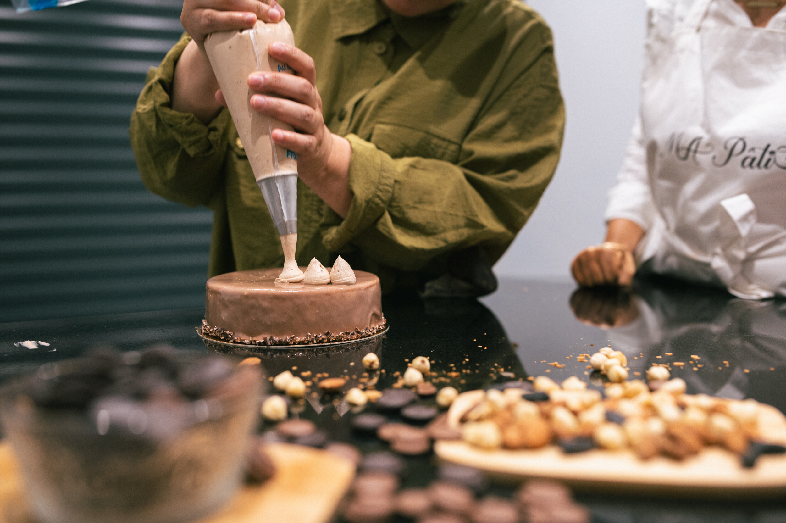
the cocoa nib border at 289,340 range from camera	83 cm.
the chocolate cake at 291,309 depth from viewpoint	83 cm.
camera range to the spot at 483,100	111 cm.
the spot at 337,36 camera range	108 cm.
straight-line distance the spot at 703,221 to the cocoa nib border at 289,340	67 cm.
camera-to-spot at 396,280 distance	118 cm.
